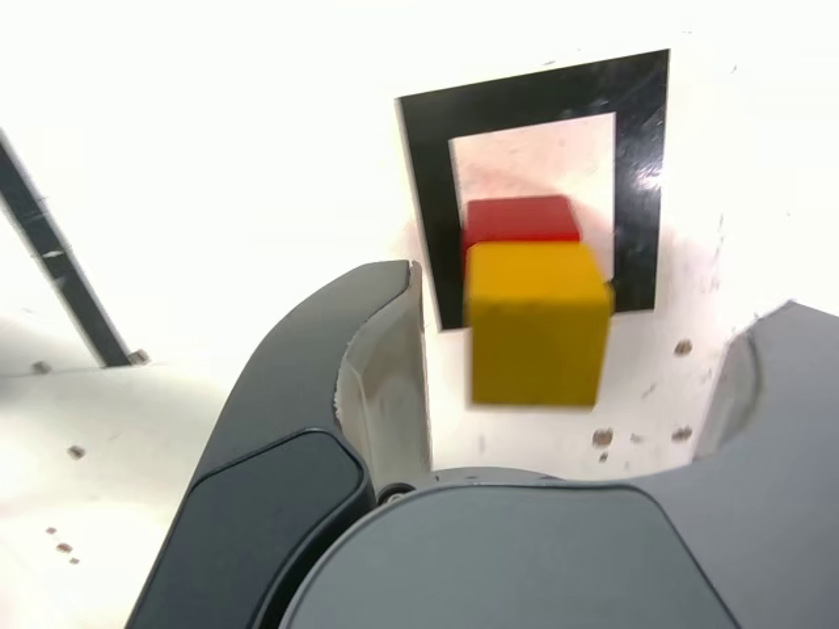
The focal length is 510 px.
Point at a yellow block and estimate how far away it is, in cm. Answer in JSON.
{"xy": [538, 295], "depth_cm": 14.6}
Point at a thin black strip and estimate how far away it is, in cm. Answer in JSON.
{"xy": [28, 212], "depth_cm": 23.5}
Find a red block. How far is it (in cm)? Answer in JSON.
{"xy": [528, 219], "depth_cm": 18.7}
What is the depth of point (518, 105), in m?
0.191
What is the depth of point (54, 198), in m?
0.230
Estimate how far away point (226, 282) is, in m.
0.244
